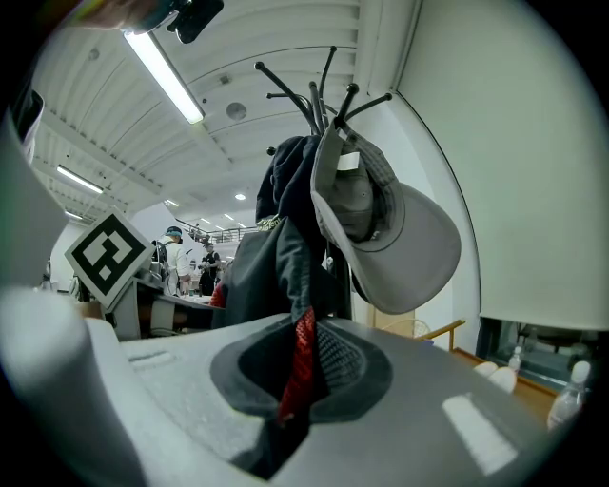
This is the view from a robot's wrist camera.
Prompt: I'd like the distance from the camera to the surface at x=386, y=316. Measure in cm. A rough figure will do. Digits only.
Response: 112

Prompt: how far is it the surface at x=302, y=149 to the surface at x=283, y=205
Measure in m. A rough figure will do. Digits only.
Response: 0.12

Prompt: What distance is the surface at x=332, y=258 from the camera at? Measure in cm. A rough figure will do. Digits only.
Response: 21

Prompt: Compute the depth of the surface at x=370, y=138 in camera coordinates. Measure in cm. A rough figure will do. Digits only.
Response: 118

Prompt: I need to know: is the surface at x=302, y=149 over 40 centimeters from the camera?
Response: no

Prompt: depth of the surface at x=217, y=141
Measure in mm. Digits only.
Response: 1611

